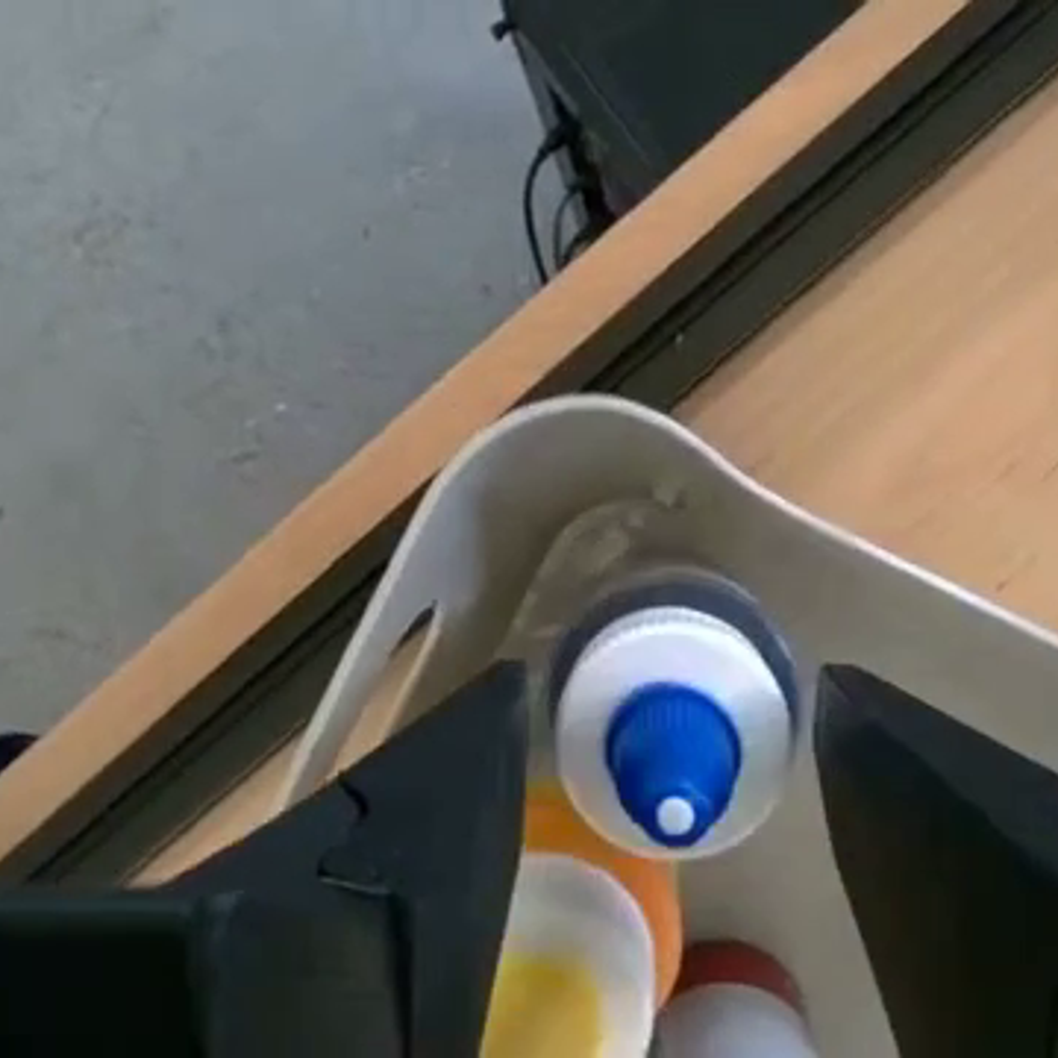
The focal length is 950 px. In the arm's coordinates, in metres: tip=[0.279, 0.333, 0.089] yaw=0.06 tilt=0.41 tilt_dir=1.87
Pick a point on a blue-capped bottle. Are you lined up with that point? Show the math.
Blue-capped bottle: pixel (674, 671)
Spot straight below the gripper: (669, 704)
Gap right in the image ≈ 0.000 m
Gap up in the image ≈ 0.005 m
Image right, in the arm's axes = (cos(yaw), sin(yaw)) = (cos(0.06), sin(0.06)) = (0.998, 0.060)
Image up, in the arm's axes = (-sin(yaw), cos(yaw)) = (-0.060, 0.998)
Move = gap right × image right + gap up × image up = 0.000 × (0.998, 0.060) + 0.005 × (-0.060, 0.998) = (0.000, 0.005) m
Target = tip + move = (0.279, 0.333) + (0.000, 0.005) = (0.279, 0.338) m
Length of the move = √(0.000² + 0.005²) = 0.005 m
Lined up (within 0.02 m)? 0.005 < 0.02, so yes
